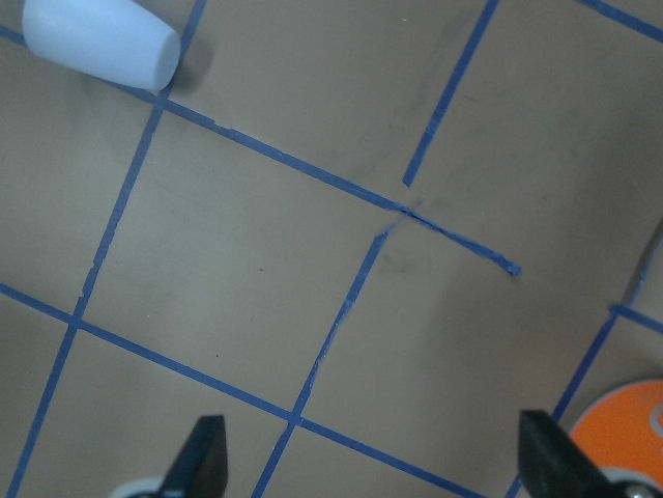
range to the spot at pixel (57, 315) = 492 mm
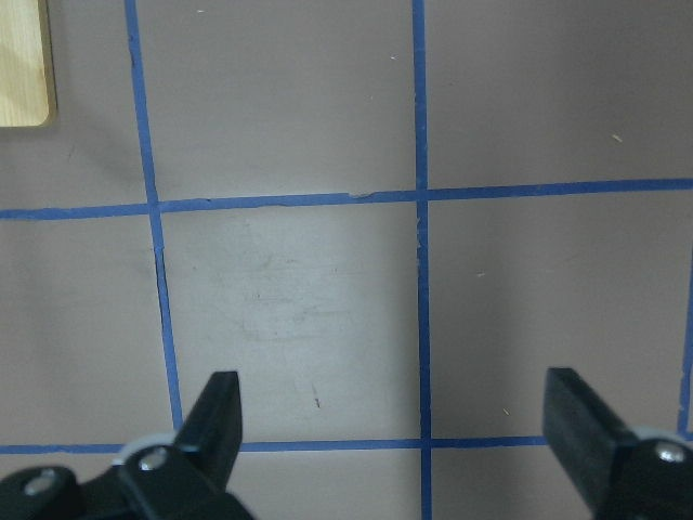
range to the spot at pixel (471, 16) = 412 mm
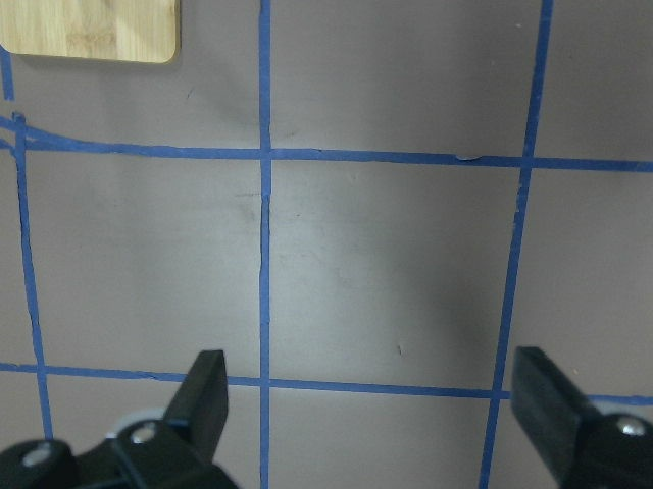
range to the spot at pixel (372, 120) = 428 mm
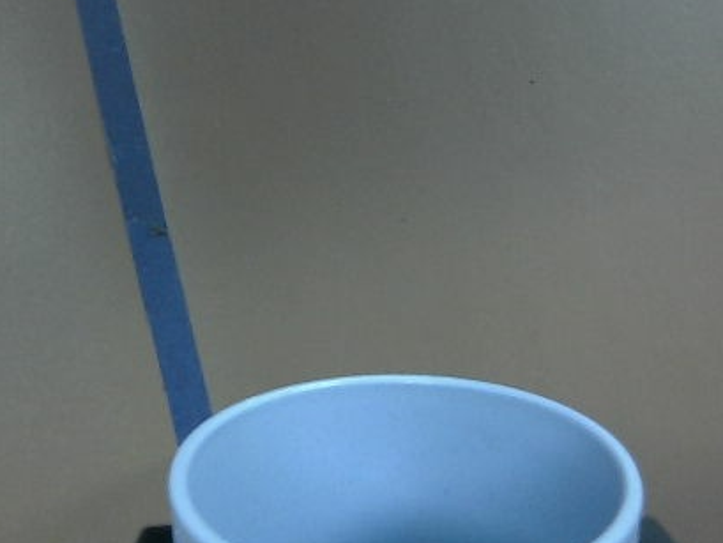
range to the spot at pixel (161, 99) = 208 mm
